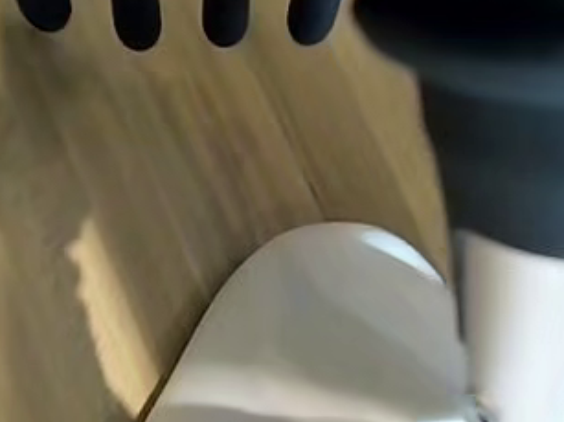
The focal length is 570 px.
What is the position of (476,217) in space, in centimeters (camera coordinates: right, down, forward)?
(2.2, 0.1, 7.2)

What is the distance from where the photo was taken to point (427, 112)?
0.072 metres

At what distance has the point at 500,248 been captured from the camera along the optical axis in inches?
2.83

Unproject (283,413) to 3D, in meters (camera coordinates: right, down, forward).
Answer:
(0.000, 0.048, 0.133)

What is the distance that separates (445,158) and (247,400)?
0.088 metres

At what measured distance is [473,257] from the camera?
0.076m

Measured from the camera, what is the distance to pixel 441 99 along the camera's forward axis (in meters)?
0.067

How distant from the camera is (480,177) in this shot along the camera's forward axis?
2.70 inches

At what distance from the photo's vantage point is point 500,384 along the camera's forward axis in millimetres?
83

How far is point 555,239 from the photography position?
0.223 ft

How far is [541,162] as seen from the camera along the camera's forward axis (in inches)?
2.50

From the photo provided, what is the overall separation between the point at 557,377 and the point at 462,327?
0.013m

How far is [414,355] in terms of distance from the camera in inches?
5.82

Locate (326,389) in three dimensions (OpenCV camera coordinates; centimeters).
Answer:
(1.0, 4.3, 13.9)
